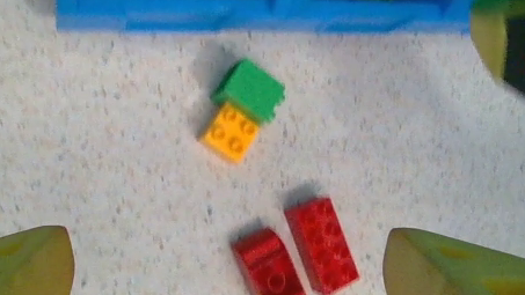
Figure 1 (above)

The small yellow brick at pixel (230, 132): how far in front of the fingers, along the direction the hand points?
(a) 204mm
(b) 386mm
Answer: (a) 204mm
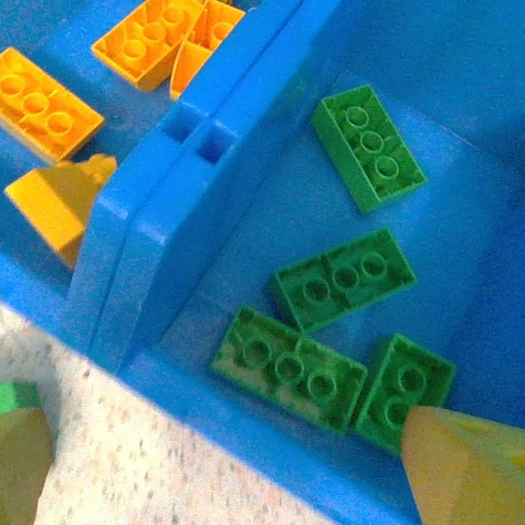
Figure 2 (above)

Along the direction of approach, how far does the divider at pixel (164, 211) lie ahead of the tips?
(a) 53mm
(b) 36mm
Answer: (b) 36mm
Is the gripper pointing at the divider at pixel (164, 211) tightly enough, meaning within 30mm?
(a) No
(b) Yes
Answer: (a) No
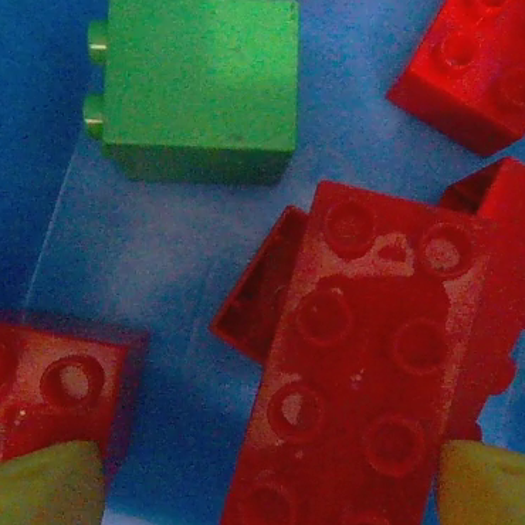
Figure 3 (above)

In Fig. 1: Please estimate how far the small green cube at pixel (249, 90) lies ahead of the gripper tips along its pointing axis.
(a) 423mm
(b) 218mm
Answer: (b) 218mm
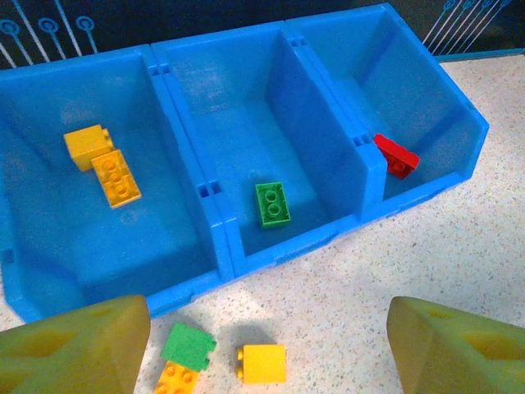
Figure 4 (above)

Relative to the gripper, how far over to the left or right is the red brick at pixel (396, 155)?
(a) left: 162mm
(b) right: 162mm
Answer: (b) right: 162mm
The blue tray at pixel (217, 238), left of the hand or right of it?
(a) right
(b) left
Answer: (b) left
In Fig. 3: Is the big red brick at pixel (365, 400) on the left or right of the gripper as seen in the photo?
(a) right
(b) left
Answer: (a) right
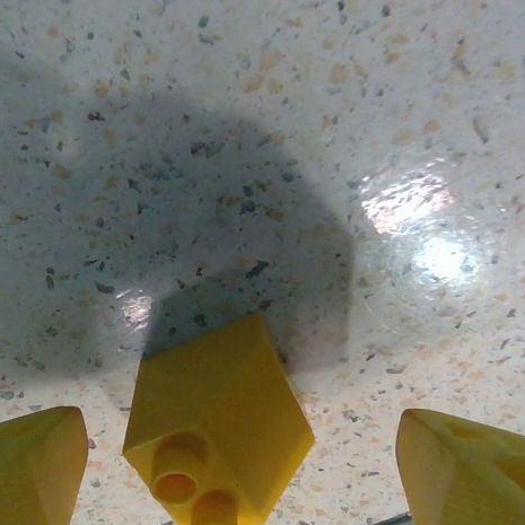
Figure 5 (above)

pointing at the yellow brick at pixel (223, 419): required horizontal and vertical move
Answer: Left: 3mm, then up: 10mm
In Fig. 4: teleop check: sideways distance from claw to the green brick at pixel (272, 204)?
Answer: Right: 6mm
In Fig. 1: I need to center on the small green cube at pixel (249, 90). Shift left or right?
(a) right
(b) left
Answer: (a) right
